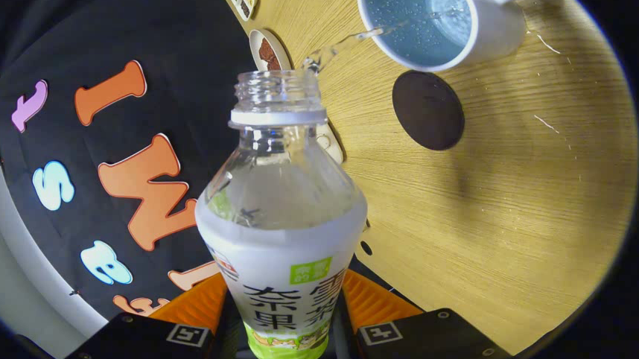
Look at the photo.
Query: Length of the straight line joining the bottle near 281,223 and the spot at 96,86?
A. 22.4 inches B. 60.8 inches C. 37.0 inches
Result: C
Query: farther from camera: the round dark coaster near 427,110 or the cup near 436,13?
A. the cup B. the round dark coaster
Result: B
Query: What depth would a depth sensor at the camera report for the spot at 140,17?
A. 13.1 inches B. 19.5 inches
Result: B
